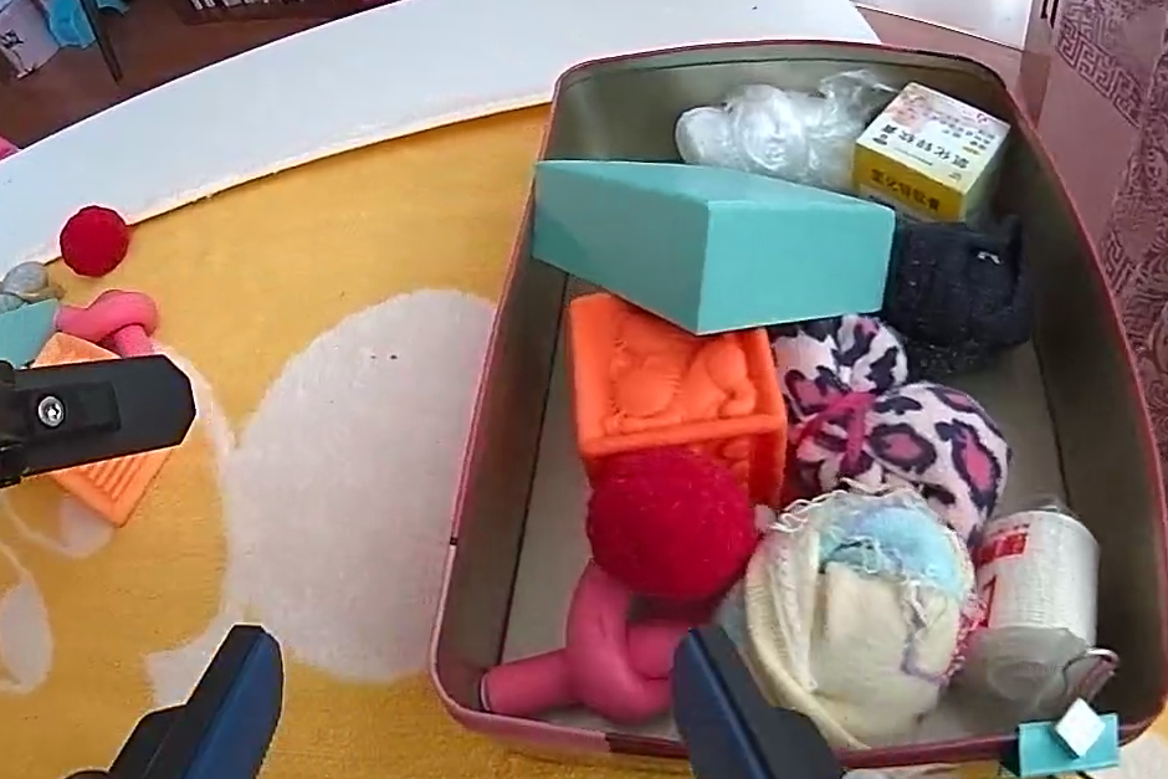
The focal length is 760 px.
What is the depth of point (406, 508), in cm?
26.1
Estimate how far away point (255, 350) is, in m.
0.326
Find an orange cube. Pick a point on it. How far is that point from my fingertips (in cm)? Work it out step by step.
Where the fingertips would meet: pixel (480, 651), depth ≈ 12.9 cm
Orange cube: pixel (651, 382), depth ≈ 19.3 cm
Forward = object depth − fingertip depth = 19.3 − 12.9 = 6.4 cm
Right of the fingertips ≈ 4.5 cm
Down from the fingertips ≈ -5.2 cm
Straight-line distance = √(forward² + right² + down²) = √(6.4² + 4.5² + (-5.2)²) = 9.4 cm
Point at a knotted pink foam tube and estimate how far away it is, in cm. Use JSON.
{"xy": [610, 667], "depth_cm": 18.1}
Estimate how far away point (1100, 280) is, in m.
0.159
